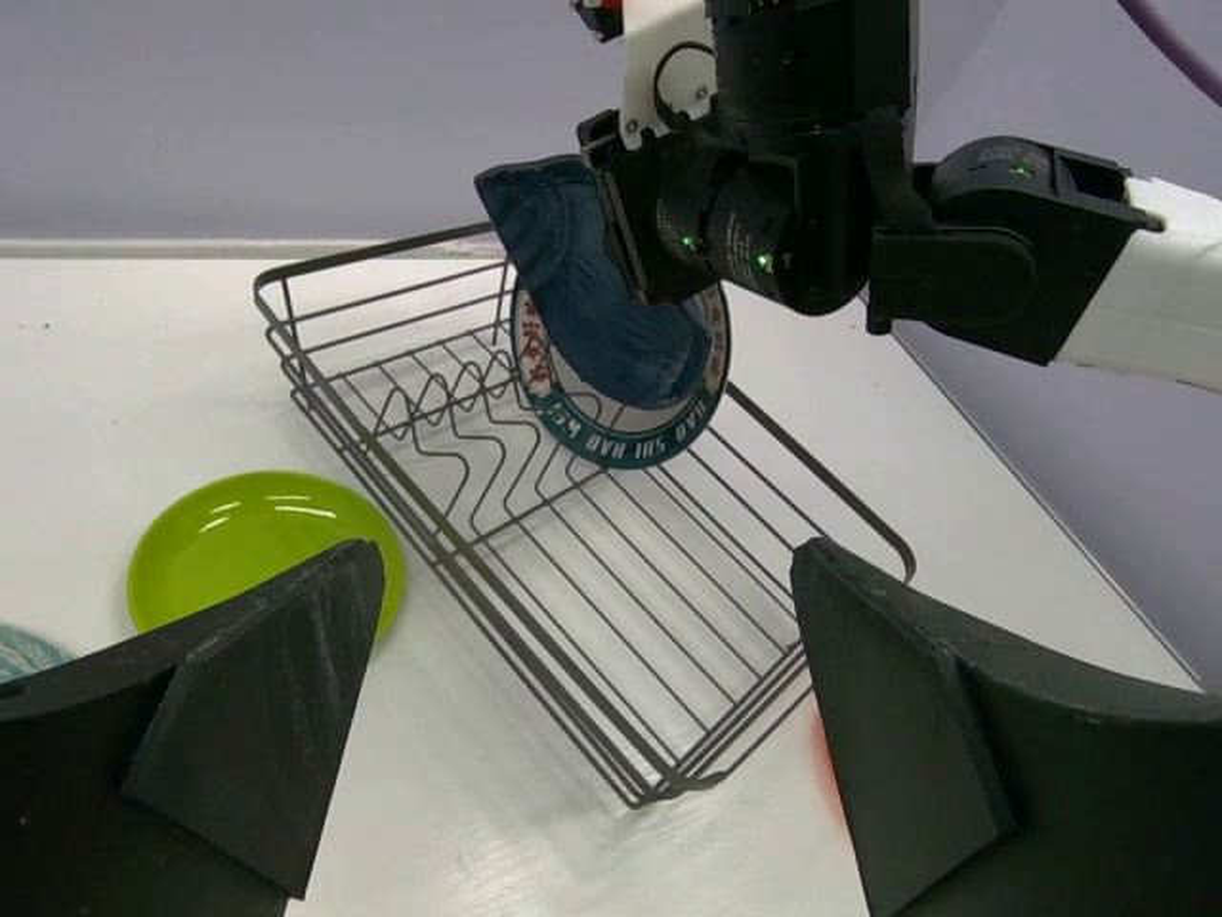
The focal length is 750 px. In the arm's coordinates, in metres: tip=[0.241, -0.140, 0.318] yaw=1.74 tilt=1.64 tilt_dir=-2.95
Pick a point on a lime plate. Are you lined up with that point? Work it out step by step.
Lime plate: at (243, 530)
Spot straight below the gripper: (412, 910)
Offset right in the image ≈ -0.140 m
Offset up in the image ≈ 0.197 m
Image right, in the arm's axes = (cos(yaw), sin(yaw)) = (cos(1.74), sin(1.74)) = (-0.168, 0.986)
Image up, in the arm's axes = (-sin(yaw), cos(yaw)) = (-0.986, -0.168)
Move = offset right * image right + offset up * image up = -0.140 * (-0.168, 0.986) + 0.197 * (-0.986, -0.168) = (-0.171, -0.171) m
Target = tip + move = (0.241, -0.140) + (-0.171, -0.171) = (0.070, -0.311) m
Distance to move = sqrt((-0.171)^2 + (-0.171)^2) = 0.242 m
Lined up (within 0.02 m)? 0.242 >= 0.02, so no
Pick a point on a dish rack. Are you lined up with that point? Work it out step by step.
Dish rack: at (631, 591)
Spot straight below the gripper: (412, 910)
Offset right in the image ≈ 0.117 m
Offset up in the image ≈ 0.209 m
Image right, in the arm's axes = (cos(yaw), sin(yaw)) = (cos(1.74), sin(1.74)) = (-0.168, 0.986)
Image up, in the arm's axes = (-sin(yaw), cos(yaw)) = (-0.986, -0.168)
Move = offset right * image right + offset up * image up = 0.117 * (-0.168, 0.986) + 0.209 * (-0.986, -0.168) = (-0.226, 0.080) m
Target = tip + move = (0.241, -0.140) + (-0.226, 0.080) = (0.015, -0.060) m
Distance to move = sqrt((-0.226)^2 + 0.080^2) = 0.240 m
Lined up (within 0.02 m)? 0.240 >= 0.02, so no
